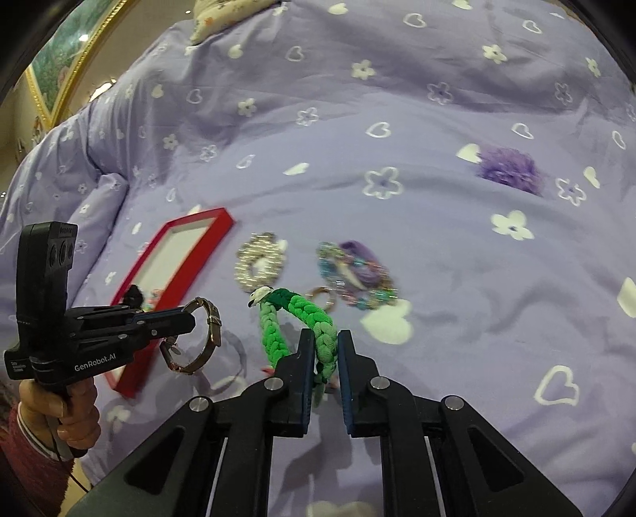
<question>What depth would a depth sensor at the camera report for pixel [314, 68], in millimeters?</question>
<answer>346 millimetres</answer>
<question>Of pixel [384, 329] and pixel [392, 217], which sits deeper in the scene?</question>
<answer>pixel [392, 217]</answer>
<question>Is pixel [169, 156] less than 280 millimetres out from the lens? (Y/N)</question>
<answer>N</answer>
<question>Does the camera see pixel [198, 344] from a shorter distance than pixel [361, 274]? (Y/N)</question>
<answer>N</answer>
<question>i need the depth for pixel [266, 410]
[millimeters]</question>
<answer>64 millimetres</answer>
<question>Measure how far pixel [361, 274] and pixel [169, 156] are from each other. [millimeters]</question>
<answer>598 millimetres</answer>
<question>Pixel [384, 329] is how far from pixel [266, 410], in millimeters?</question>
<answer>120 millimetres</answer>
